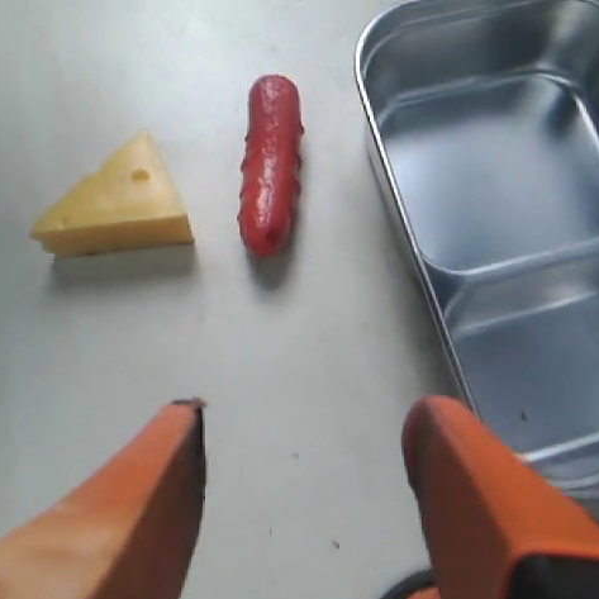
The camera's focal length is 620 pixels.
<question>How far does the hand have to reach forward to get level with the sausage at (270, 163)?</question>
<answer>202 millimeters or so.</answer>
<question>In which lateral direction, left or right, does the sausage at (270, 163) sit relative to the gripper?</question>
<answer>Left, I think.</answer>
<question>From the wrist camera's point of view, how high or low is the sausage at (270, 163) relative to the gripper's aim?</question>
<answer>Target offset 18 millimeters up.</answer>
